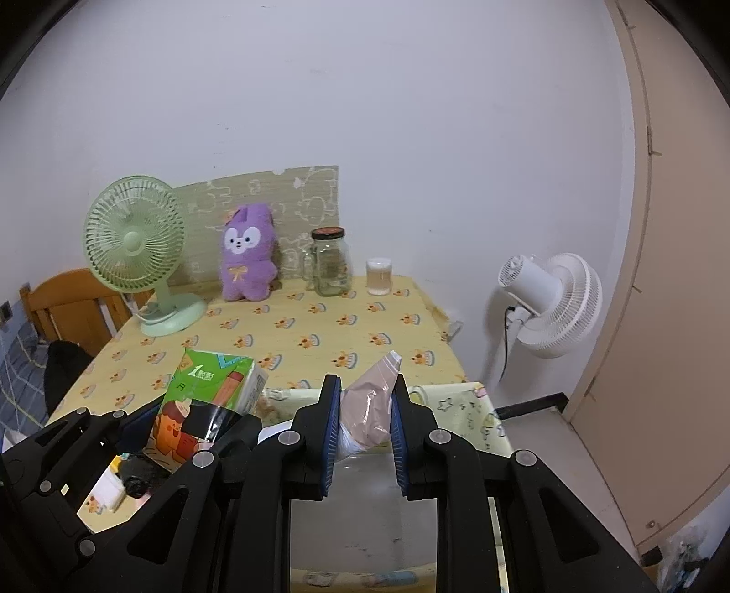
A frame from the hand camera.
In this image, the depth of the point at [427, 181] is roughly 62 centimeters.
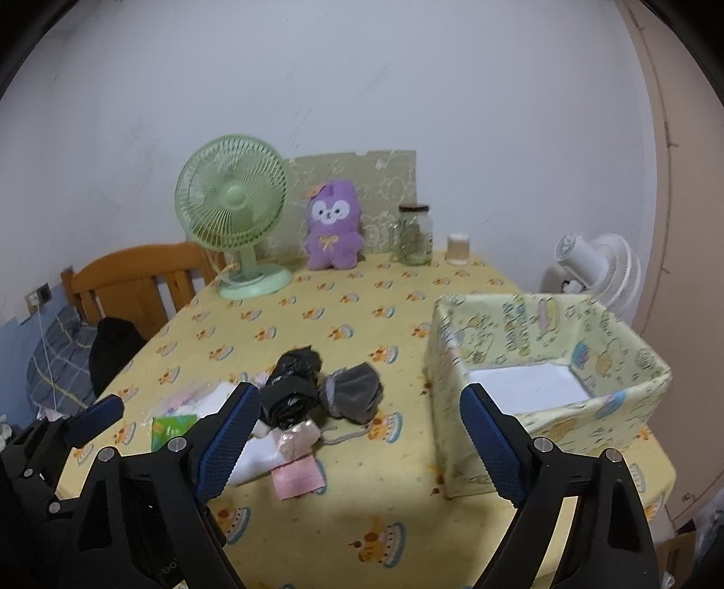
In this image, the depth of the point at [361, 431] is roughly 24 centimeters.
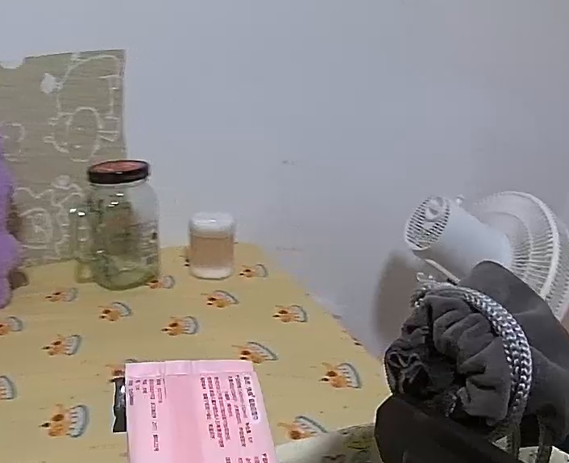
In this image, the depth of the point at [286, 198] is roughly 75 centimeters.
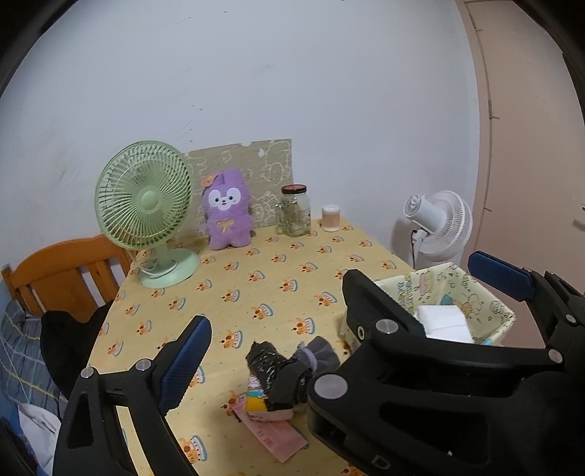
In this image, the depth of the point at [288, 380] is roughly 20 centimeters.
